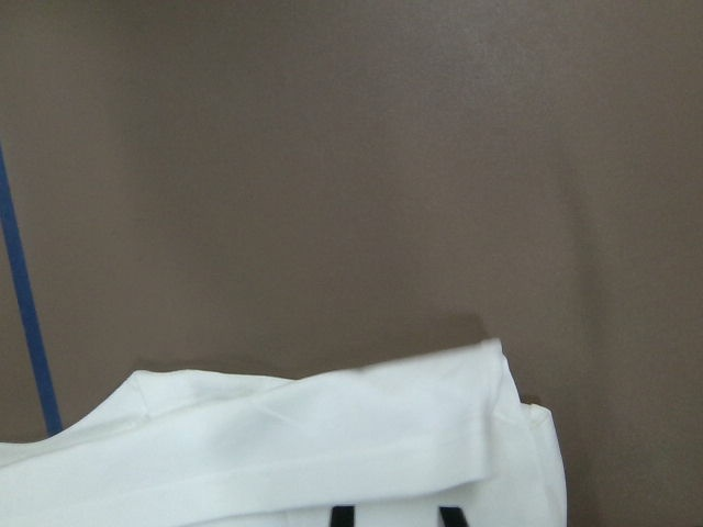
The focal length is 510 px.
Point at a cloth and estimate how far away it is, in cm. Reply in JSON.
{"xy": [406, 438], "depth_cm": 24.6}
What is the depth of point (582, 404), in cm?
24.0
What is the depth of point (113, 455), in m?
0.28
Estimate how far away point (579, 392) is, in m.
0.24
